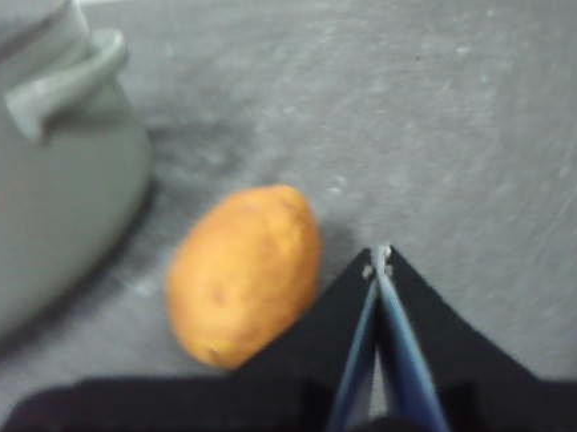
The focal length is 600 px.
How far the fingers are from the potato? 138 mm
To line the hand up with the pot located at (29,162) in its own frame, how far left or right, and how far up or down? left by 168 mm / down by 40 mm
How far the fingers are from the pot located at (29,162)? 231 mm
